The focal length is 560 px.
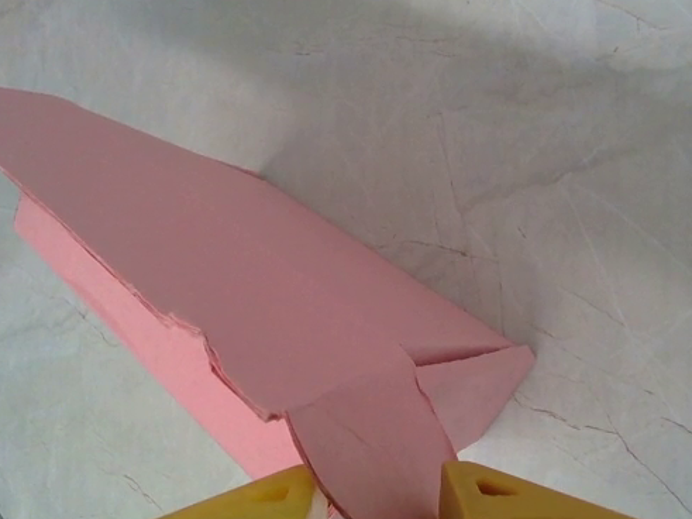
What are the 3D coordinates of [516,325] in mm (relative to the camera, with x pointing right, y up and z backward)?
(63, -24, -199)

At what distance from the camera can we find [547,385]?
0.191 metres

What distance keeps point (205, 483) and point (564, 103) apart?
235mm

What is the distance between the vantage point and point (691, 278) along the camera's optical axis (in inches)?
6.74

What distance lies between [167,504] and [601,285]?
236 mm

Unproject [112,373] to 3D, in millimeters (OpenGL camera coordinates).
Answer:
(-132, -64, -315)

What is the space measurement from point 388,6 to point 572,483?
0.671 feet

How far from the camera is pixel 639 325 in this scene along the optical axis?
0.178 metres

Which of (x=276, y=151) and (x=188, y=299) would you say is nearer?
(x=188, y=299)

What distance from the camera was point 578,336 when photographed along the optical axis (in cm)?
18.7

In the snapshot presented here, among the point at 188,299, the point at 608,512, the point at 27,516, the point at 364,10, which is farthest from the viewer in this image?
the point at 27,516

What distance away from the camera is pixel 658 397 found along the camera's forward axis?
17.2 centimetres

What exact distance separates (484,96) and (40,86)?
310 mm

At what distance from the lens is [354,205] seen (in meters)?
0.241

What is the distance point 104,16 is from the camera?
35.1cm

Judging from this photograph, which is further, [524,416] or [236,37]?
[236,37]

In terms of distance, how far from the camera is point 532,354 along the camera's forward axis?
0.193 metres

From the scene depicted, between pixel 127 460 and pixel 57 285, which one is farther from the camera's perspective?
pixel 57 285

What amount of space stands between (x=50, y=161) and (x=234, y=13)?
0.188 metres

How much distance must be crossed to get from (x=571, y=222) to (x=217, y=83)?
193mm

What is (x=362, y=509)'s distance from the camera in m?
0.084

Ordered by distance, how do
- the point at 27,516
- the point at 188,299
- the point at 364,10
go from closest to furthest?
the point at 188,299, the point at 364,10, the point at 27,516

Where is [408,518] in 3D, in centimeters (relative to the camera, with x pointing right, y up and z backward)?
(1.0, -4.3, -9.0)
